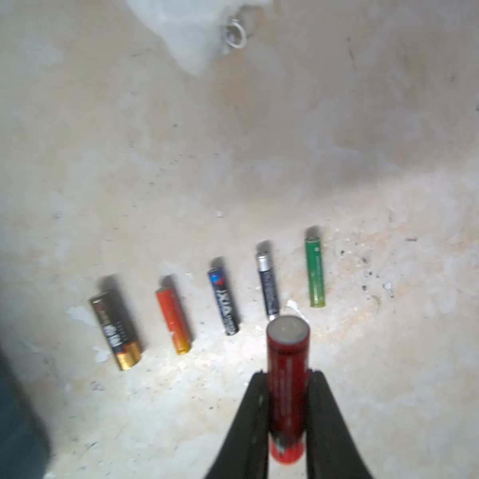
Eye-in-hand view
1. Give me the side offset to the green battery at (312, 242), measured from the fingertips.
right by 1.8 cm
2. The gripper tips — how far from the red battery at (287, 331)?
~3.1 cm
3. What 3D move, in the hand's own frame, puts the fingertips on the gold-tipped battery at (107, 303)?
left by 11.0 cm; down by 2.2 cm; forward by 6.9 cm
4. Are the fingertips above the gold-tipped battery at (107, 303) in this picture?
no
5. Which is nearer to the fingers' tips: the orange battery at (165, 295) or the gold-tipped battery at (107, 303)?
the orange battery
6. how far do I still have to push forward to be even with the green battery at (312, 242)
~8.6 cm
